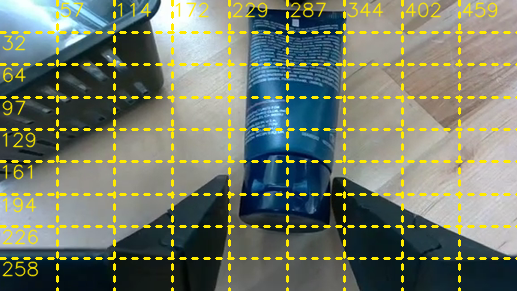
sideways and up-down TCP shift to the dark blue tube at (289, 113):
right: 0.00 metres and up: 0.03 metres
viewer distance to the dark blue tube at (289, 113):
0.09 metres
